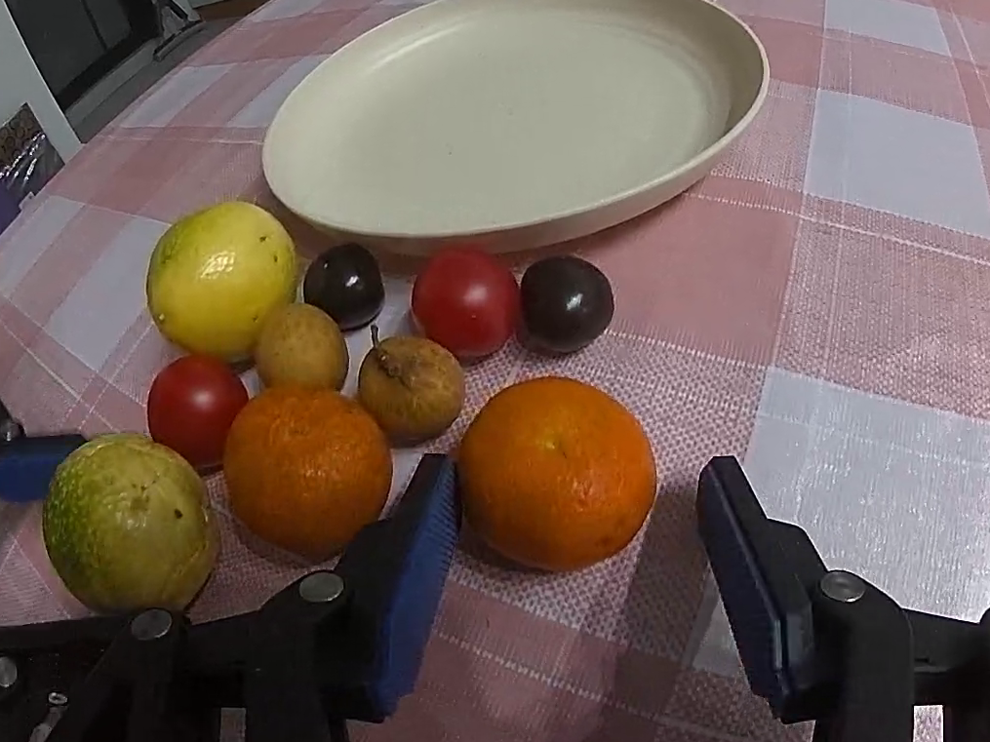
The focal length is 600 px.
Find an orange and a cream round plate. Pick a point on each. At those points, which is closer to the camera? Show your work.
Orange: at (557, 469), depth ≈ 10.8 cm
Cream round plate: at (502, 117), depth ≈ 23.6 cm
Comparison: 10.8 < 23.6
Answer: orange
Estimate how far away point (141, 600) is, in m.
0.097
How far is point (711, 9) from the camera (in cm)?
23.6
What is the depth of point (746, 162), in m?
0.207
